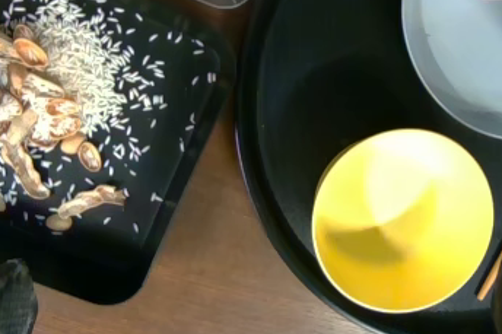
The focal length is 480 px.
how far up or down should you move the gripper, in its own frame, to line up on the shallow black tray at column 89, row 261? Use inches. down 6.3 inches
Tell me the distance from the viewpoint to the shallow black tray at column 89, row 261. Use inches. 12.7 inches
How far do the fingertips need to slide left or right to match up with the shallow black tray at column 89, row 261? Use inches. left 4.8 inches
